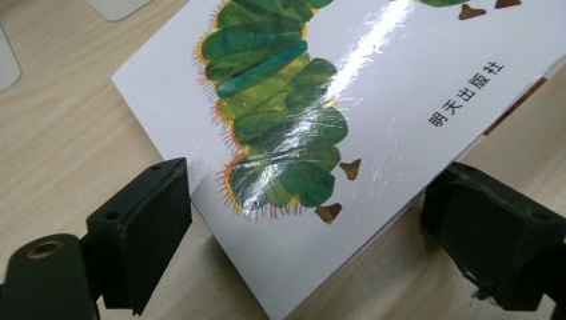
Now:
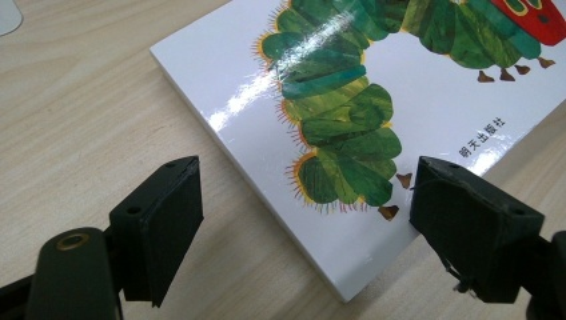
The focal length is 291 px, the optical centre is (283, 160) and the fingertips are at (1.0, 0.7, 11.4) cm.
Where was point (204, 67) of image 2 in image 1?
[153, 86]
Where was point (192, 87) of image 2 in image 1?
[141, 107]
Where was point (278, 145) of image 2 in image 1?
[209, 150]
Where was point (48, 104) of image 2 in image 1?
[31, 143]
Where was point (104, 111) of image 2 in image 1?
[75, 142]
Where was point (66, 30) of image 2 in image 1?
[53, 76]
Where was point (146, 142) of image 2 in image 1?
[107, 166]
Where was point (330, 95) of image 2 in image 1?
[265, 83]
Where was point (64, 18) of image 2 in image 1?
[53, 66]
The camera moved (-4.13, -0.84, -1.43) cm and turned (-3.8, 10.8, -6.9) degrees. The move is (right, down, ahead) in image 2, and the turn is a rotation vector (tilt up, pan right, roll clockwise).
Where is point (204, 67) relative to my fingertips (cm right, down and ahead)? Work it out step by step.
Match in image 1: (153, 86)
Lens distortion: small
Without the rotation = (153, 86) rotated by (3.8, -10.8, 6.9) degrees = (89, 35)
Shift in x = 89 - 204 = -115 px
Pixels from centre = 89 - 283 = -194 px
Depth = (focal length * move right - pixels from centre * move ahead) / shift = (291 * (-4.13) - (-194) * (-1.43)) / (-115) = (-1201.83 - 277.42) / (-115) = -1479.25 / (-115) = 12.9 cm
Right of the camera = (x - centre x) * depth / focal length = (204 - 283) * 12.9 / 291 = -3.5 cm
Down from the camera = (y - centre y) * depth / focal length = (67 - 160) * 12.9 / 291 = -4.1 cm
From the fingertips = (right, down, depth) - fingertips = (-3.5, -4.1, 12.9) - (1.0, 0.7, 11.4) = (-4.5, -4.8, 1.5) cm
Would the fingertips close on that exact spot? no
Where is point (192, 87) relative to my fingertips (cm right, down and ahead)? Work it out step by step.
Match in image 1: (141, 107)
Lens distortion: small
Without the rotation = (141, 107) rotated by (3.8, -10.8, 6.9) degrees = (72, 56)
Shift in x = 72 - 192 = -120 px
Pixels from centre = 72 - 283 = -211 px
Depth = (focal length * move right - pixels from centre * move ahead) / shift = (291 * (-4.13) - (-211) * (-1.43)) / (-120) = (-1201.83 - 301.73) / (-120) = -1503.56 / (-120) = 12.5 cm
Right of the camera = (x - centre x) * depth / focal length = (192 - 283) * 12.5 / 291 = -3.9 cm
Down from the camera = (y - centre y) * depth / focal length = (87 - 160) * 12.5 / 291 = -3.1 cm
From the fingertips = (right, down, depth) - fingertips = (-3.9, -3.1, 12.5) - (1.0, 0.7, 11.4) = (-4.9, -3.8, 1.1) cm
Would the fingertips close on that exact spot? no
